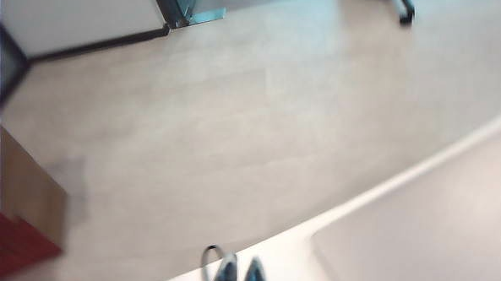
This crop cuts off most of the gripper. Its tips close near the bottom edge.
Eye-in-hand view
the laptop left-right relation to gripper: right
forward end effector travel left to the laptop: 0.187 meters
